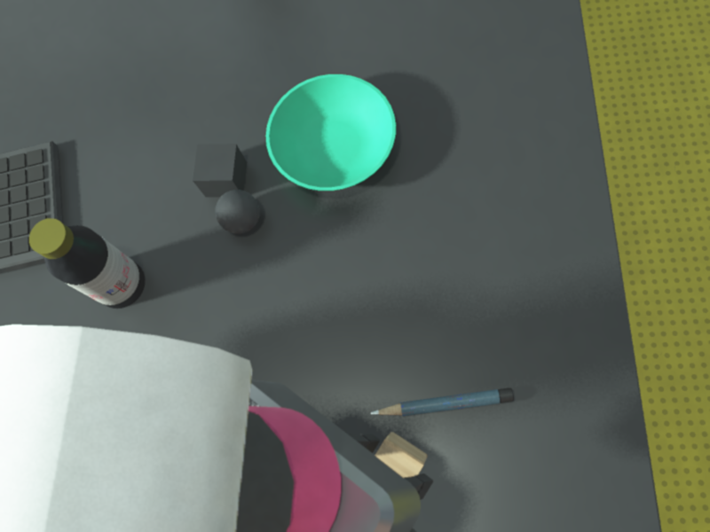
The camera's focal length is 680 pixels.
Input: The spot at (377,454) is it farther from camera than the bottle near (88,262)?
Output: No.
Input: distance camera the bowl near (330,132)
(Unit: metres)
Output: 0.686
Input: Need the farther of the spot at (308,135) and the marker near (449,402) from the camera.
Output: spot at (308,135)
